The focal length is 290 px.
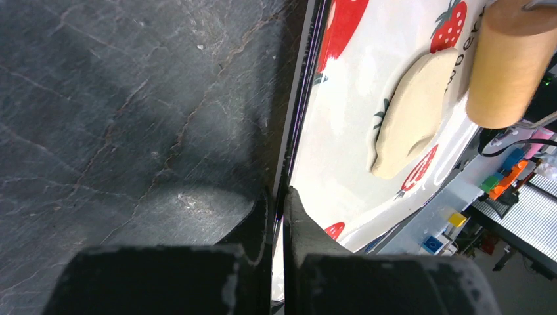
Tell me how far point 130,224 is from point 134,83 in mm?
57

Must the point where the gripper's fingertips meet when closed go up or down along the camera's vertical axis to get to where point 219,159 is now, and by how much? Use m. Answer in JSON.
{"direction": "up", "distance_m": 0.018}

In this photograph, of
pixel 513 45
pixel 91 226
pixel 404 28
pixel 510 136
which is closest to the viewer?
pixel 91 226

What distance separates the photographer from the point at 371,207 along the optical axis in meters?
0.265

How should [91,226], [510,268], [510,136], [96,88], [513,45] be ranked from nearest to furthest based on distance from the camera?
[96,88] < [91,226] < [513,45] < [510,136] < [510,268]

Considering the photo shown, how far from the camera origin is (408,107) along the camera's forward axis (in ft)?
0.592

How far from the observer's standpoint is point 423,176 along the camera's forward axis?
0.318 m

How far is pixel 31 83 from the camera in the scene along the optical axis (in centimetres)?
6.6

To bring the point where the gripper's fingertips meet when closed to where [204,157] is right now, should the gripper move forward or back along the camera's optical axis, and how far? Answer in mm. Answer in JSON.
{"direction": "back", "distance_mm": 37}

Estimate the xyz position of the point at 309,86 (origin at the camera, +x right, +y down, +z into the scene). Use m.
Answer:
(0.010, -0.026, 0.103)

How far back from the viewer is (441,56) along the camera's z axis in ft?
0.548

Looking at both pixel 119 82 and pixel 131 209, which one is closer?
pixel 119 82

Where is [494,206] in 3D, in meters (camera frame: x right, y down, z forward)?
(2.396, 0.538, 3.189)

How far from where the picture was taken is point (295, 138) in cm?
11.6

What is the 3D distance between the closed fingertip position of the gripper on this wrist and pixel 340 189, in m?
0.066

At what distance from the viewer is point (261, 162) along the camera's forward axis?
0.136m

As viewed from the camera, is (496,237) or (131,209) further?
(496,237)

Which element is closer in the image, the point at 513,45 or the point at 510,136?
the point at 513,45

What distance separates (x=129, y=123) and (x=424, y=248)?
0.741 m

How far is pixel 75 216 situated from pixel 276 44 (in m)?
0.090

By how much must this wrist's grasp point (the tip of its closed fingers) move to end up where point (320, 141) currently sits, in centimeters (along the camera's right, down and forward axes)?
(2.2, -2.7, 0.1)

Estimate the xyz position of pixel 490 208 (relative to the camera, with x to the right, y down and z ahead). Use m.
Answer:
(2.379, 0.569, 3.238)

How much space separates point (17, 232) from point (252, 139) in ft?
0.271

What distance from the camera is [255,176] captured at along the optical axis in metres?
0.140

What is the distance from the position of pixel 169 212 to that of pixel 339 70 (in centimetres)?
9.6

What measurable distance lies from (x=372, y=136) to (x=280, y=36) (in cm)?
10.5

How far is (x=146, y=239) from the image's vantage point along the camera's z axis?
11.9 centimetres
